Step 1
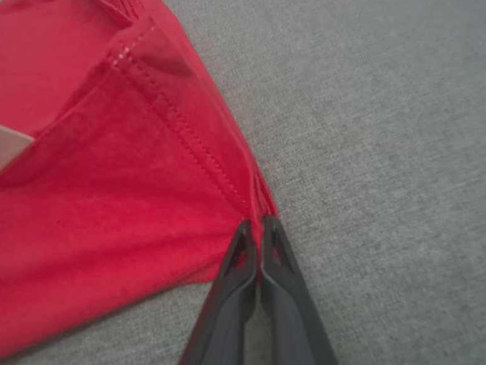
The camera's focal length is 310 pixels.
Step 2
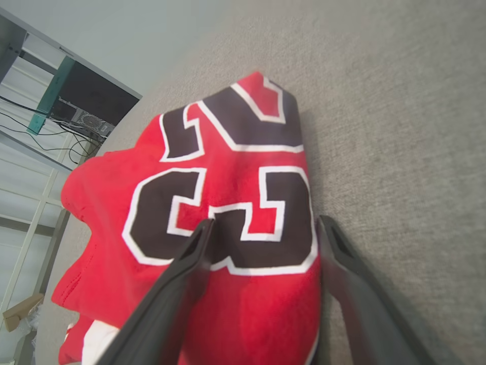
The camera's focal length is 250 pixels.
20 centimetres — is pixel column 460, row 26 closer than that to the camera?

yes

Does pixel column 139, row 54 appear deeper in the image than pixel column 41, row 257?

no

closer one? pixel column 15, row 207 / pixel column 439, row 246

pixel column 439, row 246

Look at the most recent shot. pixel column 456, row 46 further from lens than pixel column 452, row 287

yes

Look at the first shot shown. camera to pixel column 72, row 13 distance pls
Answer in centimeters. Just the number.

18.3

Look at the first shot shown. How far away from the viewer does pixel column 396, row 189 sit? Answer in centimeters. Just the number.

9.6

